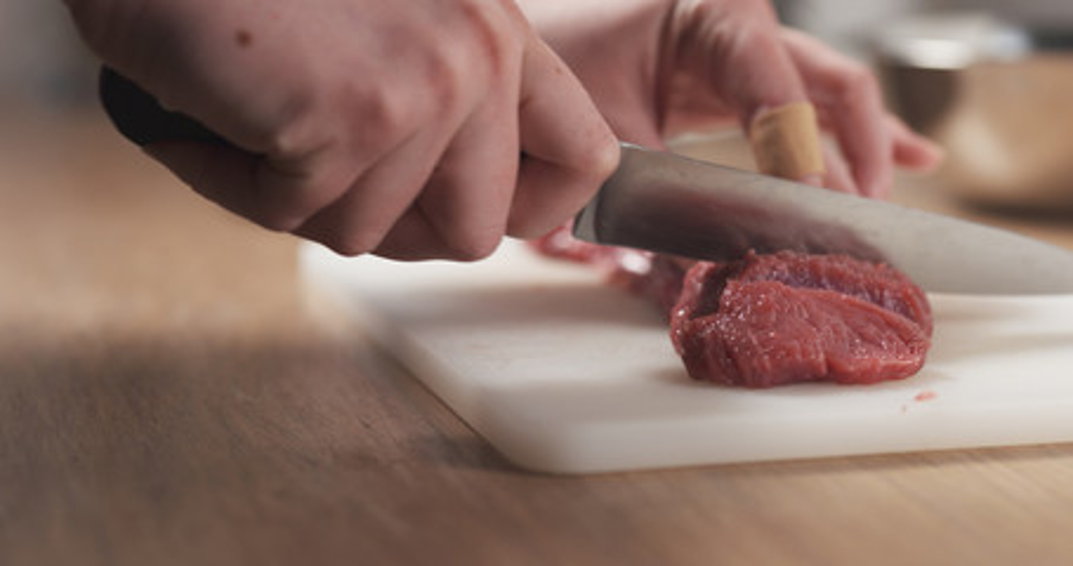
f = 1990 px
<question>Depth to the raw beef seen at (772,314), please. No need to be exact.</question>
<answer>Maybe 513 mm.</answer>
